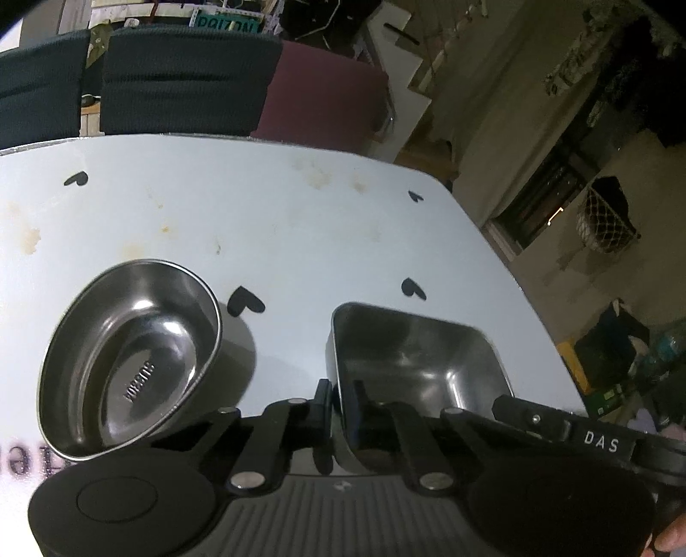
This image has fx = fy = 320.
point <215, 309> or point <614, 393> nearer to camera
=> point <215, 309>
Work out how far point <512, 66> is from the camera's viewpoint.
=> approximately 1.54 meters
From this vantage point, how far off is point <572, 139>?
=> approximately 1.53 meters
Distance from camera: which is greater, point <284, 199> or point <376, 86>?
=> point <376, 86>
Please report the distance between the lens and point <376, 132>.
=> approximately 1.80 meters
